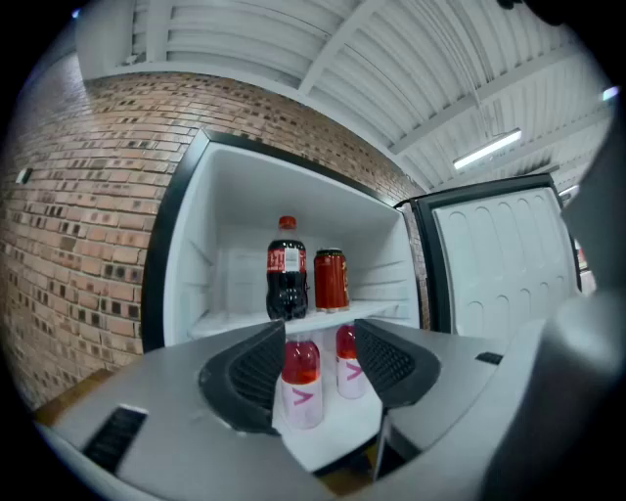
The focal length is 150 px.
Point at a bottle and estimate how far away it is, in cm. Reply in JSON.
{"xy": [286, 301], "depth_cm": 19.4}
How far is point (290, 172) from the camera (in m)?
0.183
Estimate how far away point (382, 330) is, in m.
0.069
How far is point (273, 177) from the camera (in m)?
0.188
